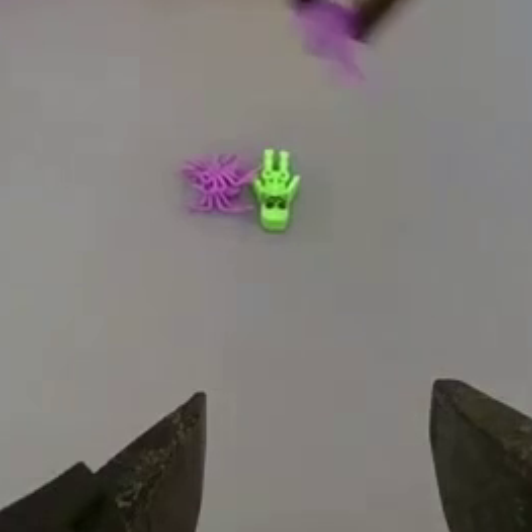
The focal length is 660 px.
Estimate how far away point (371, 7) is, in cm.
16.7
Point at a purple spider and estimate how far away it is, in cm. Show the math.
Pixel: (221, 172)
Edge pixels: (189, 184), (249, 184)
Apparent size = 249 - 189 = 60 px
True size ≈ 2.5 cm
Depth = focal length × true size / apparent size = 660 × 2.5 / 60 = 27.5 cm
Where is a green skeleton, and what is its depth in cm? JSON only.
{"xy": [274, 181], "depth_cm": 26.7}
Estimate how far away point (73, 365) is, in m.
0.239
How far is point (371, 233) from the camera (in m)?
0.273
